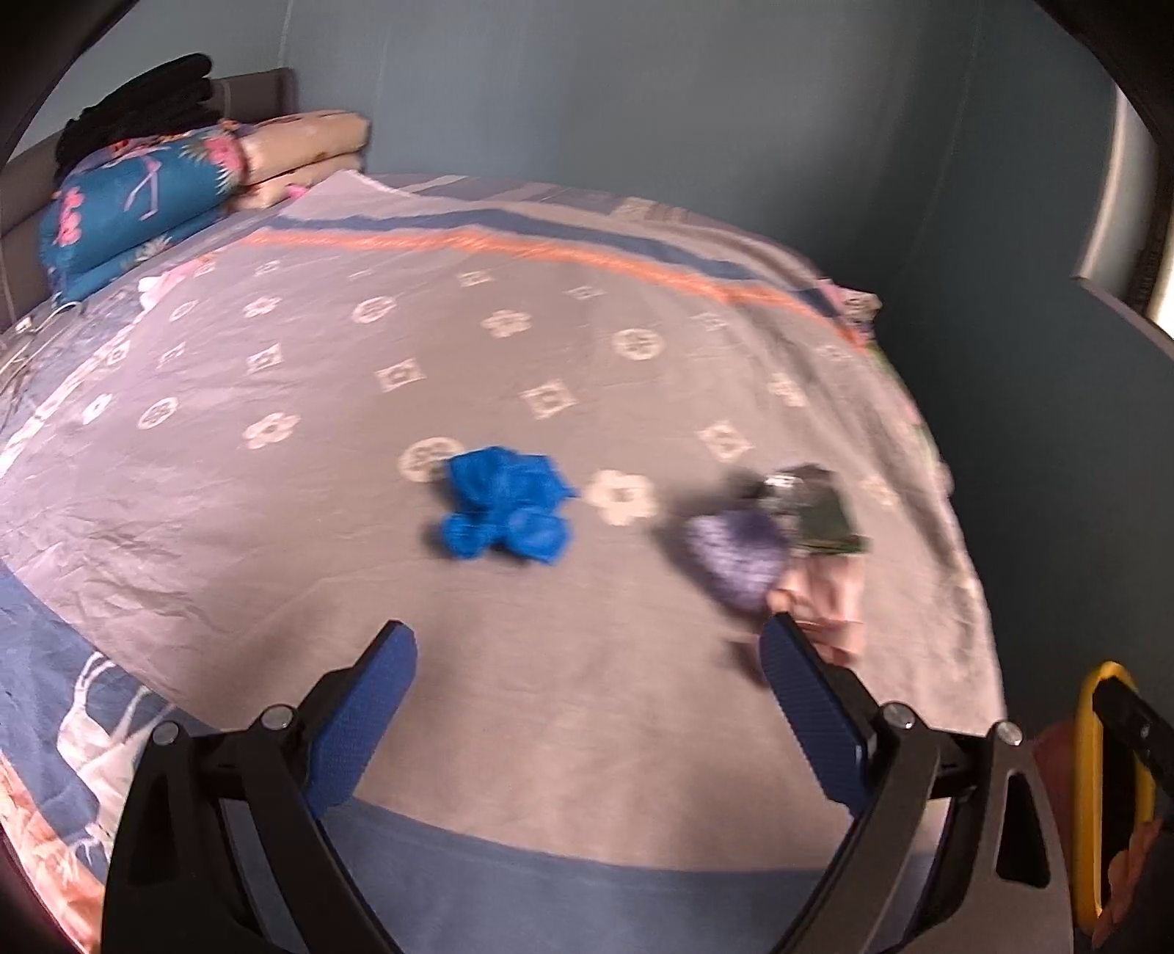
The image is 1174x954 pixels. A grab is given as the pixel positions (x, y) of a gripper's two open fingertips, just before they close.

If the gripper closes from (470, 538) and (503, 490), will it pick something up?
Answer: No

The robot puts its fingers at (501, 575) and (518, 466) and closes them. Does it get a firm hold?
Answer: Yes

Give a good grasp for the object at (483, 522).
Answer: [[432, 539], [580, 537]]

